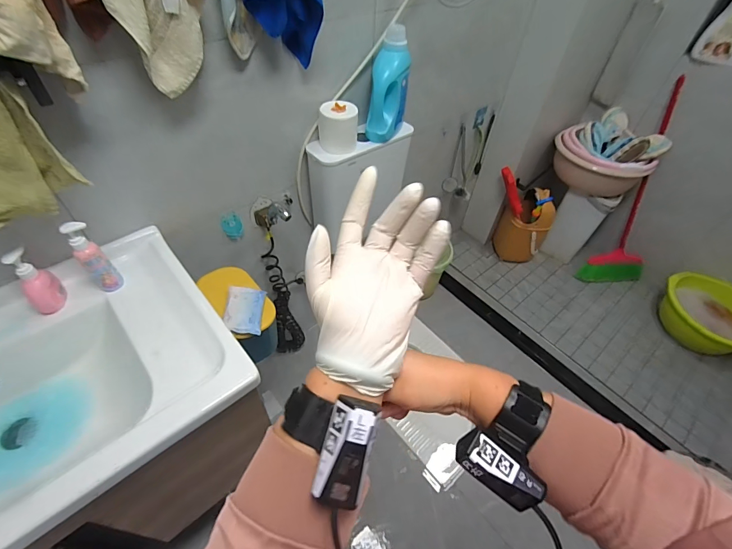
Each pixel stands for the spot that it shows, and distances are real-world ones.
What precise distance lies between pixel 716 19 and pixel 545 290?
1.190 m

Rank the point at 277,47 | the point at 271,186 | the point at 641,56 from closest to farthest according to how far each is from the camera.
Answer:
1. the point at 277,47
2. the point at 271,186
3. the point at 641,56

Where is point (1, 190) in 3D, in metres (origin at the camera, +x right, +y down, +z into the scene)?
(-0.549, -0.127, 0.541)

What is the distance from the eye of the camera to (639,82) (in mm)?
1512

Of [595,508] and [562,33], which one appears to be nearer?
[595,508]

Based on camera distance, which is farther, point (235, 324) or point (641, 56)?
point (641, 56)

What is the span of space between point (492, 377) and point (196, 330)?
56.4 centimetres

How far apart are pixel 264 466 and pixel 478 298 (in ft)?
5.393

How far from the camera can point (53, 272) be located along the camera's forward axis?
71.4 centimetres

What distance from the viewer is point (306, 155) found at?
1.003 m

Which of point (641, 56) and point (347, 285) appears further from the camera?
point (641, 56)

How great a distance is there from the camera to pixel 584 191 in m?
1.662

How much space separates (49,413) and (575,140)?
201.7cm

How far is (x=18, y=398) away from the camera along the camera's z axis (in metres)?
0.703

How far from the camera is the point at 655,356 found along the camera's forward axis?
5.324 ft

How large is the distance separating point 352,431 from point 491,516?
121.4 centimetres

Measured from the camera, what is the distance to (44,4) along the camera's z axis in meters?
0.487

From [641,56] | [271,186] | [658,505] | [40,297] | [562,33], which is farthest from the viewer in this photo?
[641,56]

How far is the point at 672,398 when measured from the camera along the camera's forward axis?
1525 mm

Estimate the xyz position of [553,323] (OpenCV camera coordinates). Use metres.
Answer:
(0.889, 0.233, 1.700)

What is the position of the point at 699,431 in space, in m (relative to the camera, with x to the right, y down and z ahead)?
(1.336, 0.629, 1.440)

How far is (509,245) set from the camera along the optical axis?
1877 mm

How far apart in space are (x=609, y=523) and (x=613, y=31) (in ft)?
6.239
